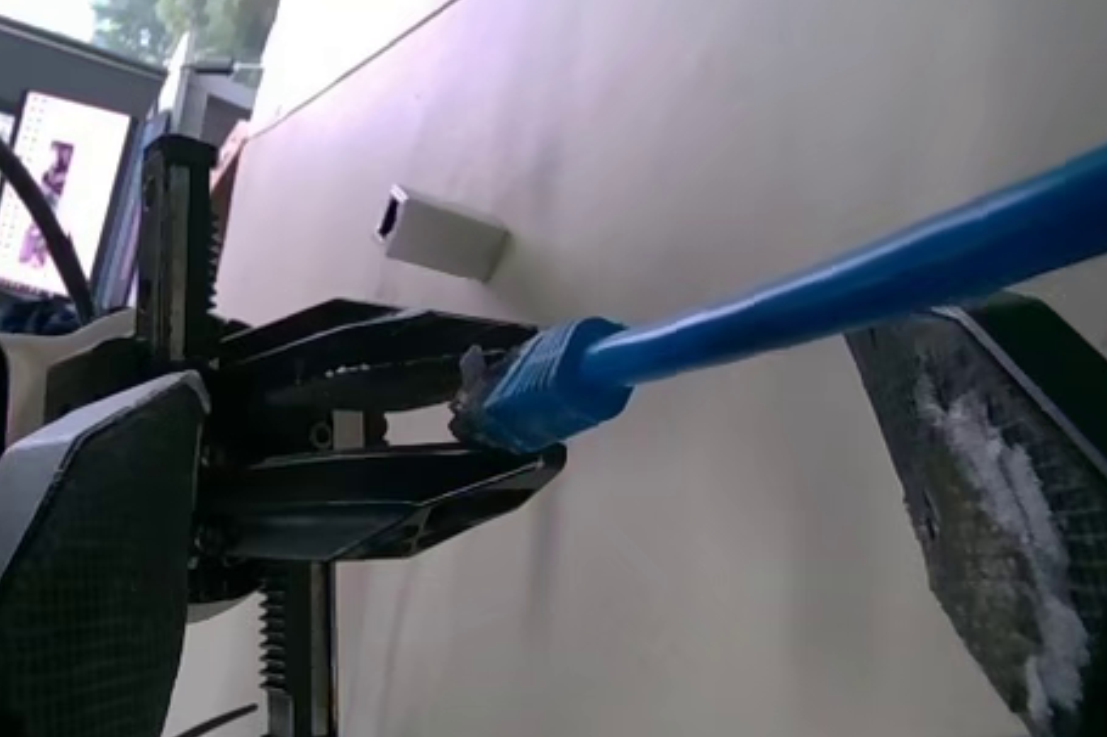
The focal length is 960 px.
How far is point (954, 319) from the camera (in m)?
0.08
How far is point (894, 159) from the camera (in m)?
0.17
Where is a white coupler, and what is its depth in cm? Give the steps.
Location: (444, 237)
Endpoints: (383, 218), (501, 257)
Apparent span = √((501 − 383)² + (257 − 218)²) = 124 px
Actual span ≈ 4.0 cm
Distance from the camera = focal length × actual span / apparent span = 960 × 4.0 / 124 = 31.0 cm
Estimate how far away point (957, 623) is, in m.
0.08
